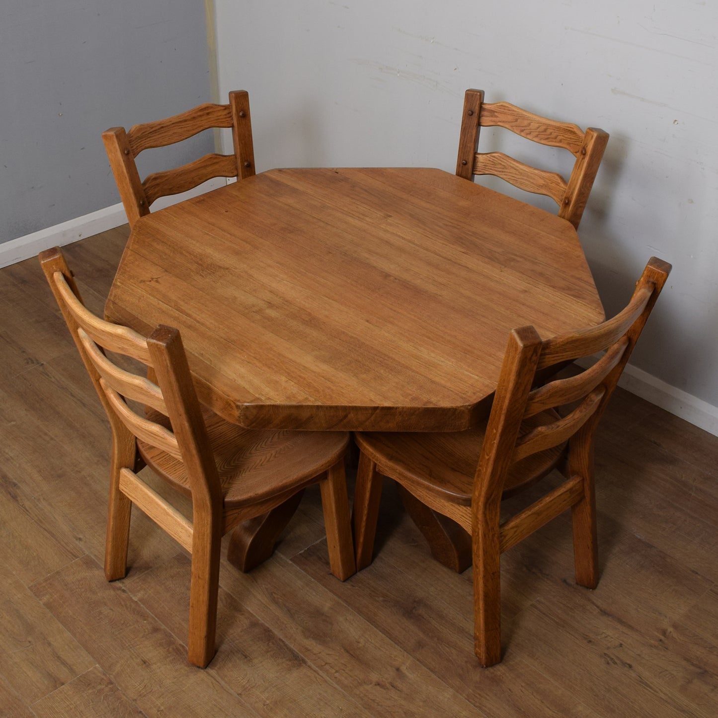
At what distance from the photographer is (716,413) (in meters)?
2.40

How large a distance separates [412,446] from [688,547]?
0.89 metres

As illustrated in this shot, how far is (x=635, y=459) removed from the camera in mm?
2303

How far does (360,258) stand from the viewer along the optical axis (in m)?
1.79

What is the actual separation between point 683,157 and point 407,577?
1.39 metres

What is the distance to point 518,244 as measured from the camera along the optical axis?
1.87 m

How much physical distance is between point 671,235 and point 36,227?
2373mm

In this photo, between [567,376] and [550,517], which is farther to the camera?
[567,376]

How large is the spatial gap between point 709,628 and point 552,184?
1.19 m

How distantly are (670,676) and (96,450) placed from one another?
1621 millimetres

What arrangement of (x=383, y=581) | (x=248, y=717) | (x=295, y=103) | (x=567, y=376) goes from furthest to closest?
(x=295, y=103), (x=567, y=376), (x=383, y=581), (x=248, y=717)

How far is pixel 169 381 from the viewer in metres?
1.28

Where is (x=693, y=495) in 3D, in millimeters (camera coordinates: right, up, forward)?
(954, -388, 2189)

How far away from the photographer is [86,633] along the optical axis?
1.76 metres

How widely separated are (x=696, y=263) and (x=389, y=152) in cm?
121

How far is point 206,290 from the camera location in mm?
1650

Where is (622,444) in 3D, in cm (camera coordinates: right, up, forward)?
(81, -26, 235)

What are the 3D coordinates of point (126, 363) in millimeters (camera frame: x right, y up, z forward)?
(-770, -16, 2545)

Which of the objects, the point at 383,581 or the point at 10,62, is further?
the point at 10,62

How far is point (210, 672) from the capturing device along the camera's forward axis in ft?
5.54

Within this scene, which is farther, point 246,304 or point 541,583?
point 541,583

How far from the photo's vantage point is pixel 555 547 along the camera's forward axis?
2.03m

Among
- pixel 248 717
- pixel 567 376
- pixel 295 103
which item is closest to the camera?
pixel 248 717
